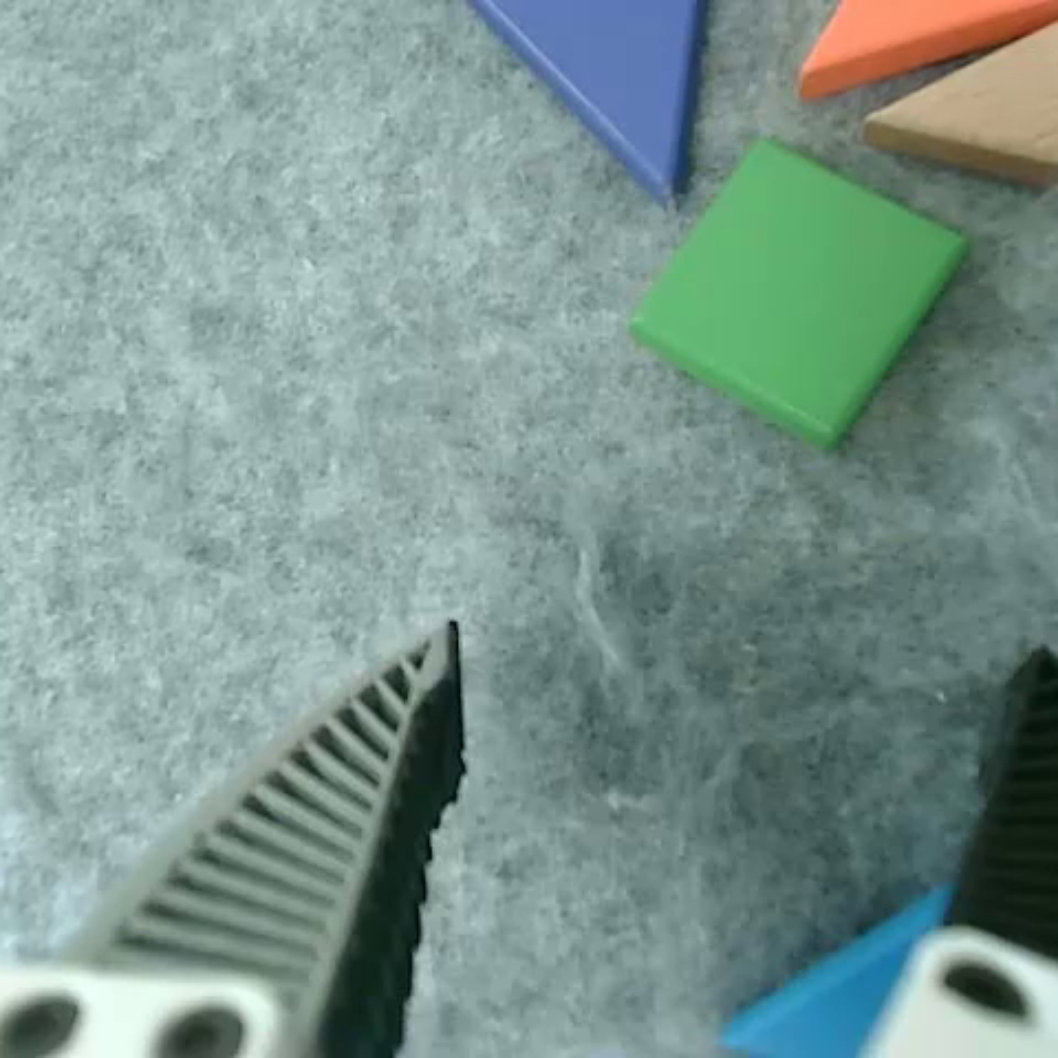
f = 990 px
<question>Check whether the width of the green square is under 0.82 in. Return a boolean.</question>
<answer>False</answer>
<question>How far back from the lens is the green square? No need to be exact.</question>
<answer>Approx. 6 in</answer>
